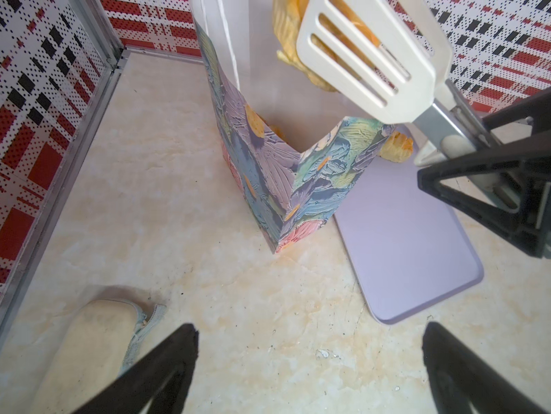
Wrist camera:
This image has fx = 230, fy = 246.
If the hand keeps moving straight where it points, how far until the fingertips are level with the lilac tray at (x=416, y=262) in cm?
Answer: 29.1 cm
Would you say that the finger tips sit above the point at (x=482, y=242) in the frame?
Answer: no
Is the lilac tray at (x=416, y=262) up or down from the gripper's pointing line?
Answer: down
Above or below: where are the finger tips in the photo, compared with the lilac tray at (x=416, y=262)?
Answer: below
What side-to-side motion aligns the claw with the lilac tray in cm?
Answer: right: 21.0 cm
